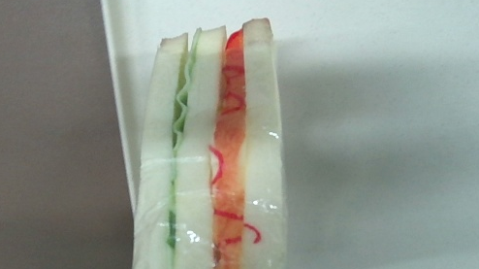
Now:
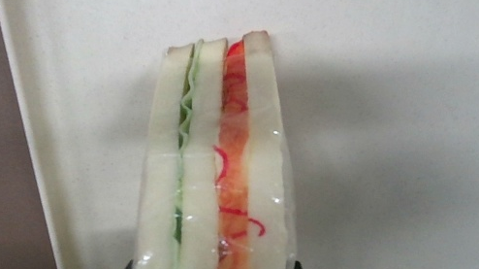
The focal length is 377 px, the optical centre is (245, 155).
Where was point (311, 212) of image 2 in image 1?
[347, 153]
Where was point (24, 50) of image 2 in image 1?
[113, 4]
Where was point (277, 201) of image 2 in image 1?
moved
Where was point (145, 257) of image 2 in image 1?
moved
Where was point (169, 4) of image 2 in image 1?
out of view
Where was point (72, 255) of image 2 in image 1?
hidden
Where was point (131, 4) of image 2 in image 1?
out of view
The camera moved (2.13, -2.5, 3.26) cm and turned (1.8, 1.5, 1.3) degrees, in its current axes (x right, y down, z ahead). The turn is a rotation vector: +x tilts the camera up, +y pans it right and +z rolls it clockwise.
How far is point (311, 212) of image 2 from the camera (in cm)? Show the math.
Match in image 1: (347, 153)
Lens distortion: small
With the camera's turn undone = (347, 153) rotated by (-1.8, -1.5, -1.3) degrees = (337, 163)
Disparity in y = 163 − 212 = -49 px
Pixels from centre = 163 − 155 = 8 px
Depth = (focal length × move down − pixels from centre × move ahead) / disparity = (377 × (-2.5) − 8 × 3.26) / (-49) = (-942.5 − 26.08) / (-49) = -968.58 / (-49) = 19.8 cm
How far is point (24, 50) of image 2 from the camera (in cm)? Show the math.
Match in image 1: (113, 4)
Lens distortion: small
With the camera's turn undone = (113, 4) rotated by (-1.8, -1.5, -1.3) degrees = (100, 19)
Disparity in x = 100 − 24 = 76 px
Pixels from centre = 100 − 245 = -145 px
Depth = (focal length × move right − pixels from centre × move ahead) / disparity = (377 × 2.13 − (-145) × 3.26) / 76 = (803.01 − (-472.7)) / 76 = 1275.71 / 76 = 16.8 cm
